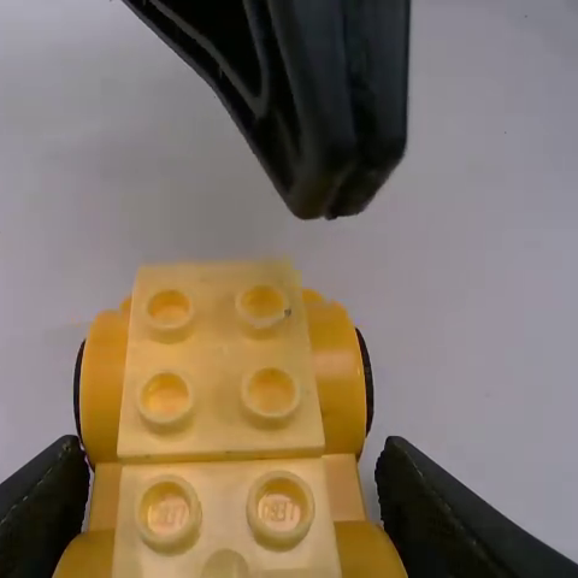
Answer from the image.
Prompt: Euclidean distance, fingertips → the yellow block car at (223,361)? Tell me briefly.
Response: roughly 25 mm

